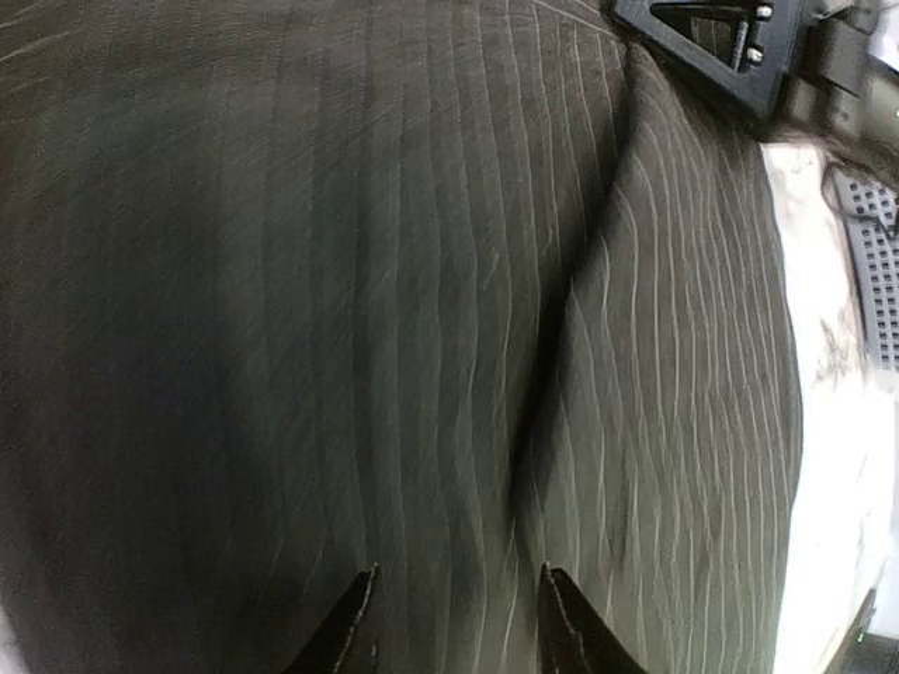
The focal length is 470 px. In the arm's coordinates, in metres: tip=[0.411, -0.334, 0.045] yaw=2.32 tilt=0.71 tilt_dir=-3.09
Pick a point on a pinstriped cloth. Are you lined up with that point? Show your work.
Pinstriped cloth: at (403, 287)
Spot straight below the gripper: (425, 566)
Offset right in the picture ≈ -0.005 m
Offset up in the picture ≈ 0.069 m
Picture right, in the arm's axes = (cos(yaw), sin(yaw)) = (cos(2.32), sin(2.32)) = (-0.681, 0.732)
Picture up, in the arm's axes = (-sin(yaw), cos(yaw)) = (-0.732, -0.681)
Move = offset right × picture right + offset up × picture up = -0.005 × (-0.681, 0.732) + 0.069 × (-0.732, -0.681) = (-0.047, -0.051) m
Goal = tip + move = (0.411, -0.334) + (-0.047, -0.051) = (0.364, -0.385) m
Distance to move = √((-0.047)² + (-0.051)²) = 0.069 m
Lined up (within 0.02 m)? 0.069 ≥ 0.02, so no
